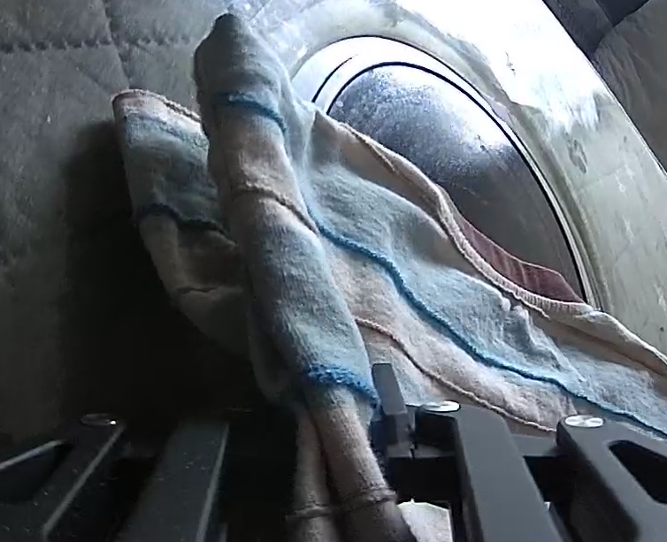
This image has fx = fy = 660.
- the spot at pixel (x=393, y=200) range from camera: 20.9 centimetres
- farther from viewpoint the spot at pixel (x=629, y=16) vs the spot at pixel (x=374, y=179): the spot at pixel (x=629, y=16)
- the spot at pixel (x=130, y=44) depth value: 18.3 centimetres
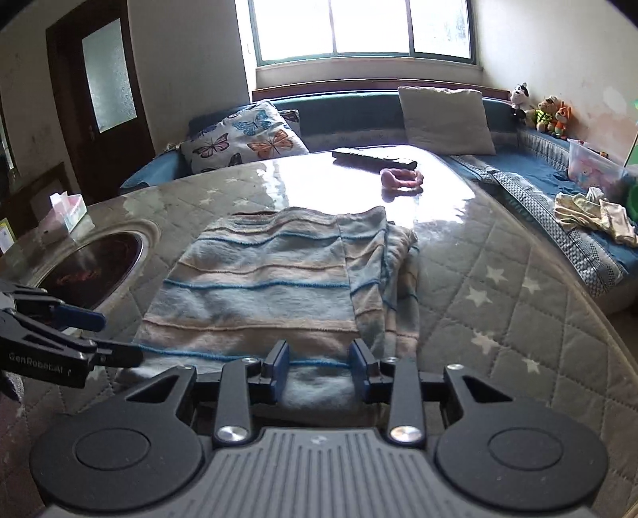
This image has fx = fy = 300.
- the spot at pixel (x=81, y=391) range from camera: 17.4 centimetres
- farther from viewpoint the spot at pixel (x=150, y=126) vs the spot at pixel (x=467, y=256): the spot at pixel (x=150, y=126)
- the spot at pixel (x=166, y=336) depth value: 19.8 centimetres
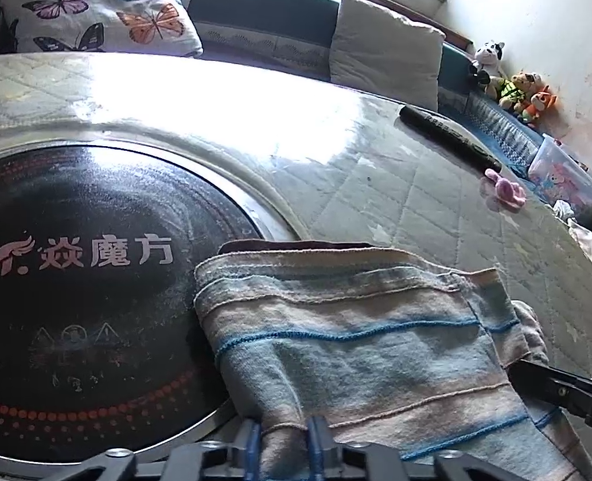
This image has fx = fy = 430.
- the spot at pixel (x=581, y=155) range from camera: 181.3 centimetres
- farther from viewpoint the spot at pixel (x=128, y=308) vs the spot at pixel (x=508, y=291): the spot at pixel (x=508, y=291)
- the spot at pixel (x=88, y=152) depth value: 27.7 centimetres
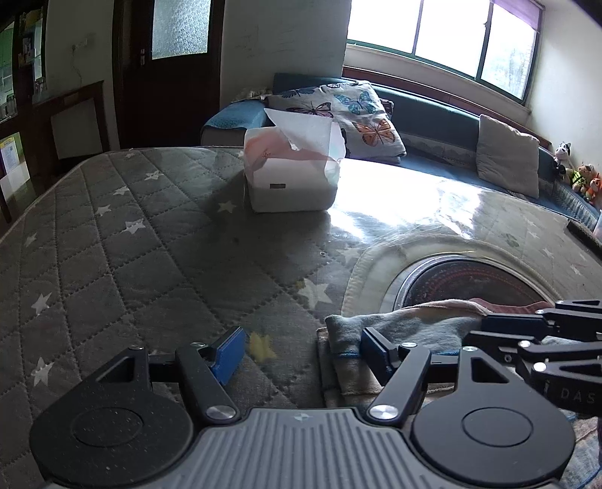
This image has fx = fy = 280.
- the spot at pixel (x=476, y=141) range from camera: 153.5 centimetres
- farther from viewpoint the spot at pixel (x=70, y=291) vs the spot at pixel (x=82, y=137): the spot at pixel (x=82, y=137)
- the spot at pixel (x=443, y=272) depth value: 25.0 centimetres
